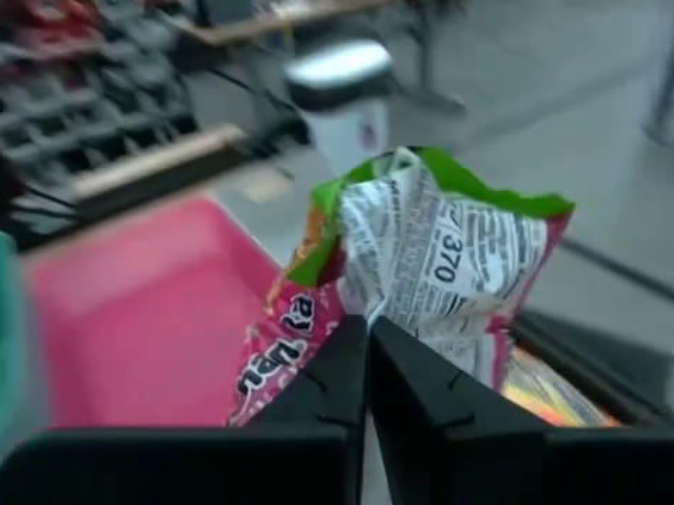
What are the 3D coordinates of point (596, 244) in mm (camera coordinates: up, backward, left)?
(30, -1751, -983)

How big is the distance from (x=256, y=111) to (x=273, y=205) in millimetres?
2192

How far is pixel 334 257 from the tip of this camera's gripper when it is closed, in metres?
0.020

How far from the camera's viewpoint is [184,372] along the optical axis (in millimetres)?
392

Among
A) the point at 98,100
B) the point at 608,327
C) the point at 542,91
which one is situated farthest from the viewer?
the point at 542,91

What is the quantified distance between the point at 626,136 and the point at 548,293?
4.402 feet

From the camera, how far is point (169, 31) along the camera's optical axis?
195.8cm

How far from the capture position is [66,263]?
1.473 feet

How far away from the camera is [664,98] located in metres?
2.267

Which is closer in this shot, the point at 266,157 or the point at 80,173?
the point at 266,157

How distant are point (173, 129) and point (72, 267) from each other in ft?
6.338

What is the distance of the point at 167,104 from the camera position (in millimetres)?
2132

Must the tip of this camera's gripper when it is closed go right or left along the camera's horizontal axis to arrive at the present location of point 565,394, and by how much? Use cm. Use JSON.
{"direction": "right", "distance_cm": 14.4}

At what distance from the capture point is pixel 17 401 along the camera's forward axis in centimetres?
23.9

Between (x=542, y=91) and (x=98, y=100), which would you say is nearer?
(x=98, y=100)

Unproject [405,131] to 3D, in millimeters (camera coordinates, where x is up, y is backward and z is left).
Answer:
(748, -2806, -415)

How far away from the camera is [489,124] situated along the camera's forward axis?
2726 mm

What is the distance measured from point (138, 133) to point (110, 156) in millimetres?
169

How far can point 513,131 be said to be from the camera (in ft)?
8.580

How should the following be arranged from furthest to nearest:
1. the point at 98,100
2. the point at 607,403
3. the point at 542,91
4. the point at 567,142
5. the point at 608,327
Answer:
1. the point at 542,91
2. the point at 567,142
3. the point at 98,100
4. the point at 608,327
5. the point at 607,403

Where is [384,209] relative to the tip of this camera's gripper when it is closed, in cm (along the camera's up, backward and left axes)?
(3.0, -0.9, -0.6)

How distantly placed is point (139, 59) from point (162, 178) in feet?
5.277

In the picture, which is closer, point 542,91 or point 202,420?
point 202,420

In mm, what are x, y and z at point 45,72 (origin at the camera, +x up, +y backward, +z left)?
(751, -1819, 1212)

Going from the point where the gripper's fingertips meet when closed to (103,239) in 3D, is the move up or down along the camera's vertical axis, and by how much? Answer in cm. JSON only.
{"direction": "up", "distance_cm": 3.3}

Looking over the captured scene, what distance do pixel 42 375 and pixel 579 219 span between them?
6.565 feet

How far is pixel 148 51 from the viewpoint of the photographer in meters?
1.956
